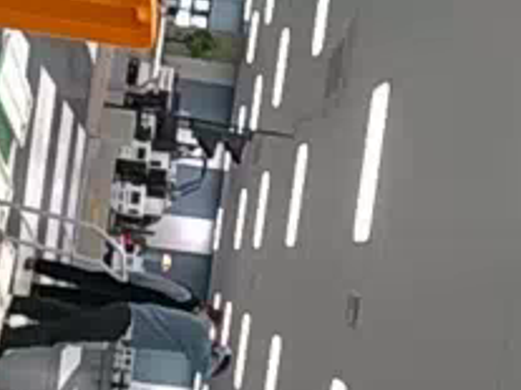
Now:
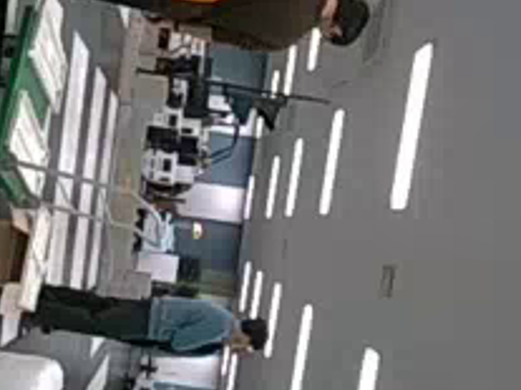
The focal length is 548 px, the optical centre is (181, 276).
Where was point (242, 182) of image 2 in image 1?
[211, 214]
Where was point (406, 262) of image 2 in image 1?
[370, 294]
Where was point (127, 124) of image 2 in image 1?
[94, 158]
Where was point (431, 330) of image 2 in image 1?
[395, 361]
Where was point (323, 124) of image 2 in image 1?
[288, 158]
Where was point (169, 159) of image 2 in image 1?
[138, 192]
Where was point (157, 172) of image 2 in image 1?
[126, 204]
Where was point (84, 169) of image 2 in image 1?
[50, 203]
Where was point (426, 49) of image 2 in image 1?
[384, 88]
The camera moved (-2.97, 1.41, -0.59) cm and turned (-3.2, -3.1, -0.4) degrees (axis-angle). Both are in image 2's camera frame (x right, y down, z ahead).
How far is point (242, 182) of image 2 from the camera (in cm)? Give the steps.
In image 1: (211, 214)
Lens distortion: small
With the camera's turn undone = (211, 214) rotated by (3.2, 3.1, 0.4) degrees = (242, 183)
Parallax in y = 183 - 182 = 1 px, too small to triangulate
Depth by eye ~ 1244.2 cm
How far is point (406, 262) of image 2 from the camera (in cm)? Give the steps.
In image 1: (370, 294)
Lens distortion: small
With the camera's turn undone = (370, 294) rotated by (3.2, 3.1, 0.4) degrees = (404, 265)
Parallax in y = 265 - 262 = 3 px, too small to triangulate
Depth by eye ~ 413.0 cm
